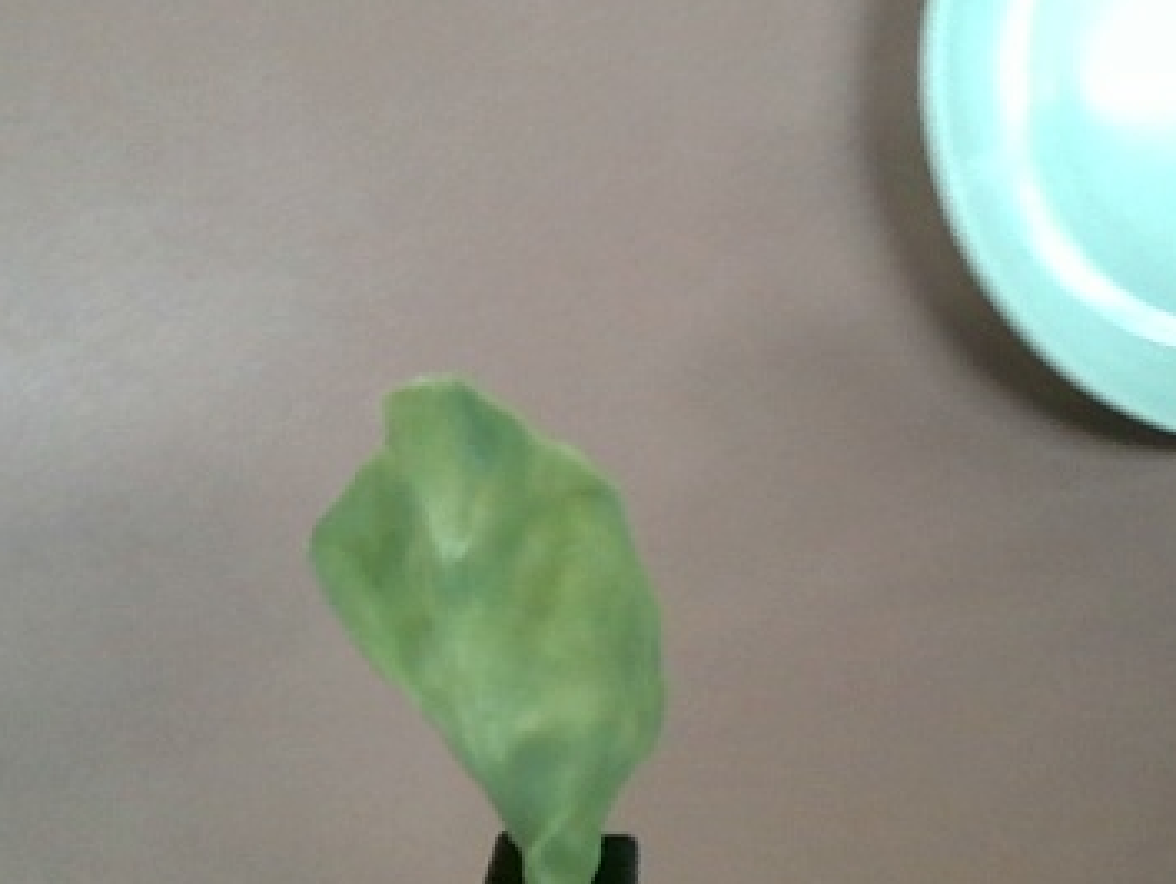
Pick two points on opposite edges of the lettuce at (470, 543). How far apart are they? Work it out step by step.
Real size ≈ 5.2 cm
Endpoints: (386, 399), (617, 795)
Size in the image = √((617 − 386)² + (795 − 399)²) = 458 px
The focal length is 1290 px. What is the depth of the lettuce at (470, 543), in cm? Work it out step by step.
Depth = focal length × real size / size in the image = 1290 × 5.2 / 458 = 14.6 cm
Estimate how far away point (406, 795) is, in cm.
36.6
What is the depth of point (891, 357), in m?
0.350
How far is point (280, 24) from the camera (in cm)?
33.1
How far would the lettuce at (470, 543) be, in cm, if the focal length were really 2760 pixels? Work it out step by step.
Depth = focal length × real size / size in the image = 2760 × 5.2 / 458 = 31.3 cm
